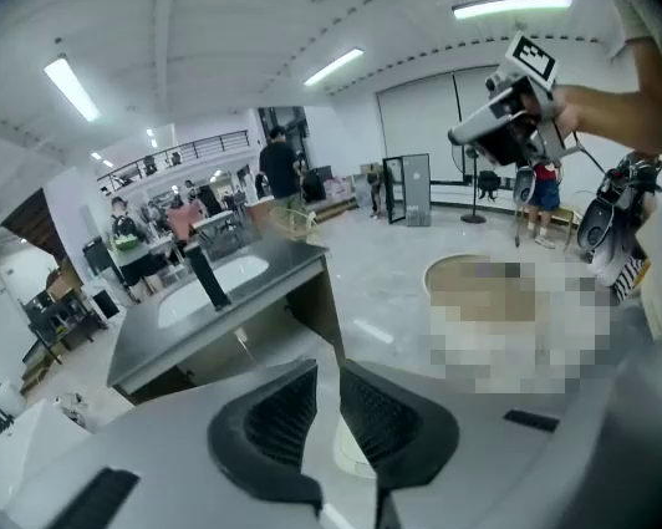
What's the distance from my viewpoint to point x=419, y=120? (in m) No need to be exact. 2.92 m
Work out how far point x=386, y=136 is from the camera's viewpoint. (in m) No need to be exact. 3.56 m
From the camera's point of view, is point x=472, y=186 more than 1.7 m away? Yes
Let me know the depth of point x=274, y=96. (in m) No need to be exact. 2.83 m
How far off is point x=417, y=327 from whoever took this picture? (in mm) 1173 mm
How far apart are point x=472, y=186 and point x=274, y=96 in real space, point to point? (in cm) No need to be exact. 415 cm
